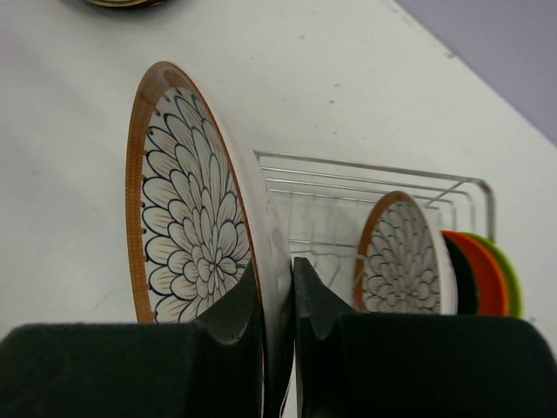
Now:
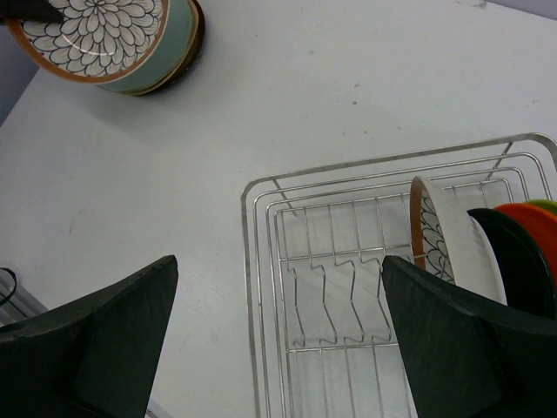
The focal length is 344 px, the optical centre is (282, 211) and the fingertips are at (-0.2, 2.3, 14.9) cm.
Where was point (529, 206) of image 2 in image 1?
[469, 239]
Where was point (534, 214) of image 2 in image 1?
[471, 247]
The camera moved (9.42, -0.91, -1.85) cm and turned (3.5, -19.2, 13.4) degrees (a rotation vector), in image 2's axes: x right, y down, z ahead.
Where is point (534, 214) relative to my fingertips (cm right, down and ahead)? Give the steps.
Same point in image 1: (471, 247)
Lens distortion: small
Corrected for the turn = (471, 247) rotated by (-3.5, 19.2, -13.4) degrees = (672, 207)
Parallax in x = 672 - 534 = 138 px
Pixels from centre = 672 - 282 = 390 px
Depth = (focal length * move right - pixels from centre * move ahead) / parallax = (344 * 9.42 - 390 * (-1.85)) / 138 = (3240.48 - (-721.5)) / 138 = 3961.98 / 138 = 28.7 cm
Right of the camera ~ 21.4 cm
Down from the camera ~ 0.3 cm
From the fingertips = (right, down, depth) - fingertips = (21.4, 0.3, 28.7) - (-0.2, 2.3, 14.9) = (21.6, -2.0, 13.8) cm
Between the fingers? no
